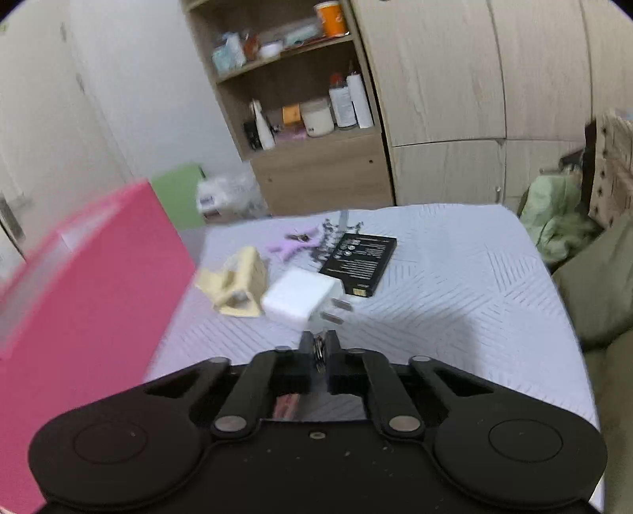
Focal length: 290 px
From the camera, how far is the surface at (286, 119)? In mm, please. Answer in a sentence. The z-distance from the camera to the surface at (286, 119) is 945 millimeters.
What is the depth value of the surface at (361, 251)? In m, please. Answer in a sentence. Measured from the camera, the surface at (361, 251) is 0.241 meters away.
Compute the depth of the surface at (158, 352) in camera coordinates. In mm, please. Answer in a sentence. The surface at (158, 352) has a depth from the camera of 219 millimeters.
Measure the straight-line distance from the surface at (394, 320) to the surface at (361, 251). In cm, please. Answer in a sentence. The vector from the surface at (394, 320) to the surface at (361, 251) has a length of 7.3 centimeters.
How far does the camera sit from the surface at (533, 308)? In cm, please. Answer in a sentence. In camera coordinates, the surface at (533, 308) has a depth of 16.0 centimeters.
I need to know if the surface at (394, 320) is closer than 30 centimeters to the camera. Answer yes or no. Yes.
